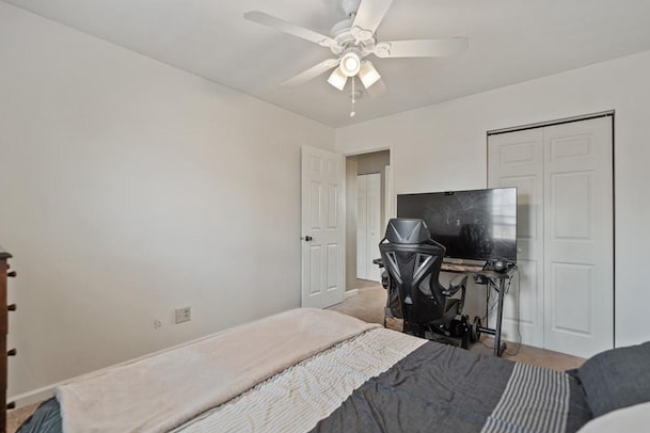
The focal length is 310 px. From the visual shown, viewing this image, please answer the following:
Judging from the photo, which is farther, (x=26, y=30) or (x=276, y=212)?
(x=276, y=212)

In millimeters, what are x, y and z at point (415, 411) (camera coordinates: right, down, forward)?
(282, 606, 944)

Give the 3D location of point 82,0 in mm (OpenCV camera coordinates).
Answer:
(-1474, -1314, 1898)

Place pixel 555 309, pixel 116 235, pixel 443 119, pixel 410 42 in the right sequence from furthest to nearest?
pixel 443 119 → pixel 555 309 → pixel 116 235 → pixel 410 42

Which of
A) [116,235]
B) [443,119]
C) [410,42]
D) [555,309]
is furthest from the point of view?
[443,119]

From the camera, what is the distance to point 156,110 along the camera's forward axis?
257cm

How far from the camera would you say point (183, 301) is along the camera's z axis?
2.72m

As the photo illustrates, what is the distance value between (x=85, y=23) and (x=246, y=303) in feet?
8.53

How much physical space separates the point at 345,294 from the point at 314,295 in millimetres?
716

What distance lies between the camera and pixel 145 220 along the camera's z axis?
8.18 ft

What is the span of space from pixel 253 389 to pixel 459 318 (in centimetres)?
241

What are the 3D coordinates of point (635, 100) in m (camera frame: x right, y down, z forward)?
(2.45, -0.91, 2.40)

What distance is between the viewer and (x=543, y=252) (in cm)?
282

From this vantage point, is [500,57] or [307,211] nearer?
[500,57]

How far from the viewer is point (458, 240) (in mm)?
2986

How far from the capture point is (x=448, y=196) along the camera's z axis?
10.1 feet

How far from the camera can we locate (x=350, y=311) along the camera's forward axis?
3.90m

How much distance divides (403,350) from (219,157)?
2.44 metres

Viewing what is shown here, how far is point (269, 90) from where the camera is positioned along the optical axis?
313 centimetres

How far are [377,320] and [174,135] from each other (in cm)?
286

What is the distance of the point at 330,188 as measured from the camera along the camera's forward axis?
162 inches

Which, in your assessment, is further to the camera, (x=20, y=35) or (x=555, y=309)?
(x=555, y=309)

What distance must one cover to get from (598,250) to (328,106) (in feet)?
9.63
